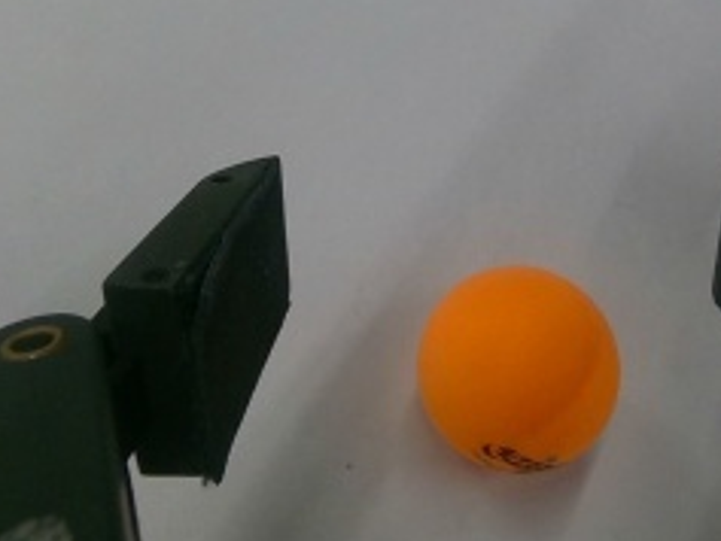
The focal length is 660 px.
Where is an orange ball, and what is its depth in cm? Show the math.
Position in the image: (518, 369)
Opposite edges: (518, 265), (518, 472)
Size in the image = 472 - 265 = 207 px
True size ≈ 3.8 cm
Depth = focal length · true size / size in the image = 660 · 3.8 / 207 = 12.1 cm
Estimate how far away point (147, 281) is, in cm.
6.8
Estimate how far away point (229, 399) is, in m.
0.077
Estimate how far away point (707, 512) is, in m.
0.142
